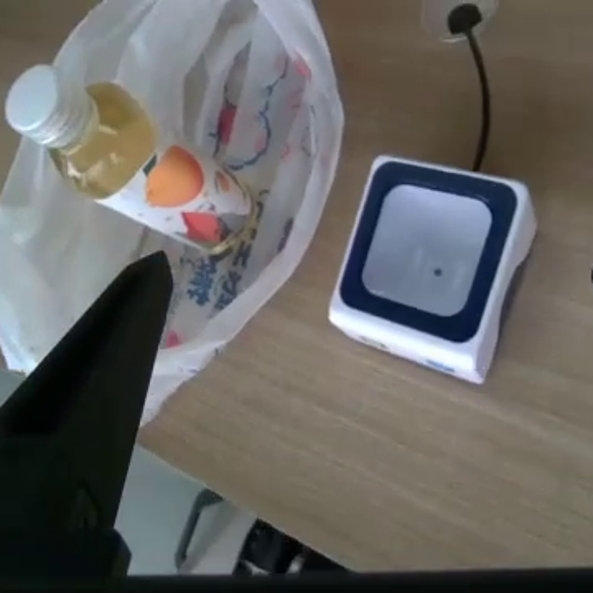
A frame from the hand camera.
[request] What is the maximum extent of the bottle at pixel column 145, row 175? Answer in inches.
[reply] 7 inches end to end.
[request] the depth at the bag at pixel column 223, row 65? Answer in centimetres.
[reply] It's 46 centimetres away.
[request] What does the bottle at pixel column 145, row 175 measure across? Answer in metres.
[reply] Probably around 0.05 metres.
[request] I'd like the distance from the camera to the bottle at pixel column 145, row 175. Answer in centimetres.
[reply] Around 32 centimetres.
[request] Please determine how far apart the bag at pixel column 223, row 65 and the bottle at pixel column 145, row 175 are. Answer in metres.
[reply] Roughly 0.19 metres in a straight line.
